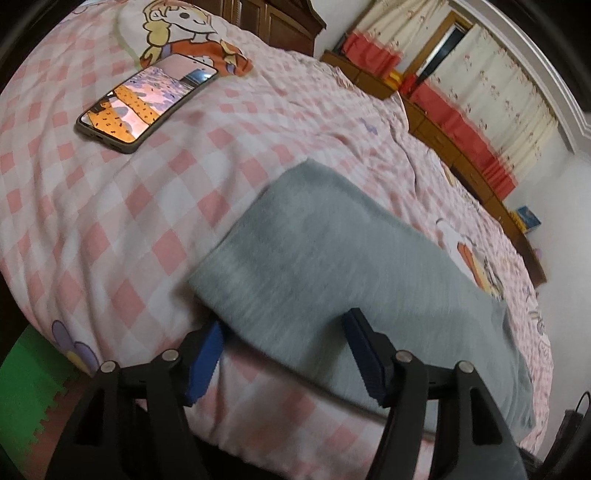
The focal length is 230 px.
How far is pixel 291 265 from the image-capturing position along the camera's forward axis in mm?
118

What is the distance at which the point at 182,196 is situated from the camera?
11.1 cm

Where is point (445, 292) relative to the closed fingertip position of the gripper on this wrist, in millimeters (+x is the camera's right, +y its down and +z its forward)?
(129, -3, 17)

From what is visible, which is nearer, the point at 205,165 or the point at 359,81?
the point at 205,165

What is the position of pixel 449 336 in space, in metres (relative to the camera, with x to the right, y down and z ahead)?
(0.124, 0.063, 0.130)

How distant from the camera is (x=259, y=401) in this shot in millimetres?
96

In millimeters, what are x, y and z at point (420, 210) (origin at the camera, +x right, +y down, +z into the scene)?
(232, -73, 334)

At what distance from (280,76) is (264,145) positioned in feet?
0.997

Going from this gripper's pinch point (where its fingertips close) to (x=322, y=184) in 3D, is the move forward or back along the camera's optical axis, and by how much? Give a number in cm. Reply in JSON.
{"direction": "forward", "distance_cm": 2.1}

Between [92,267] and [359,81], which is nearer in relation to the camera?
[92,267]

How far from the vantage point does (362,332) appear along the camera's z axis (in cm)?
9.1

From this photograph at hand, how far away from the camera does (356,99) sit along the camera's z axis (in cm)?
55.5

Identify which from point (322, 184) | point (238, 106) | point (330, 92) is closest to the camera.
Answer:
point (322, 184)

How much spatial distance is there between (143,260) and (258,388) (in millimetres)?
86

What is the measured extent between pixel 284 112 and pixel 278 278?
225 millimetres

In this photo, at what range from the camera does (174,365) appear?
0.216 ft

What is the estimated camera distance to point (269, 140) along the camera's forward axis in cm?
15.6

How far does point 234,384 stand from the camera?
0.096 meters

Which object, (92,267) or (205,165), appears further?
(205,165)

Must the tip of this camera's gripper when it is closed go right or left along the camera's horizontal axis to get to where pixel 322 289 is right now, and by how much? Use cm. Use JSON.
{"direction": "right", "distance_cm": 2.0}

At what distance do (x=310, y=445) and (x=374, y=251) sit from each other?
12.8 cm

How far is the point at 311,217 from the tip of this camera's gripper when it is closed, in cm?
5.8

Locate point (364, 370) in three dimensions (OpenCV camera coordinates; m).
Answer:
(0.033, 0.050, 0.083)

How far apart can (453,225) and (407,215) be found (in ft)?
0.988

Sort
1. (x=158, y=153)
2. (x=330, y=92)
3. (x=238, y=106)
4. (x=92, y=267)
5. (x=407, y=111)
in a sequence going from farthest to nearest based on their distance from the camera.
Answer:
(x=407, y=111) → (x=330, y=92) → (x=238, y=106) → (x=158, y=153) → (x=92, y=267)

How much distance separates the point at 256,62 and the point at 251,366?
1.483ft

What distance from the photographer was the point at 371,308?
0.400 ft
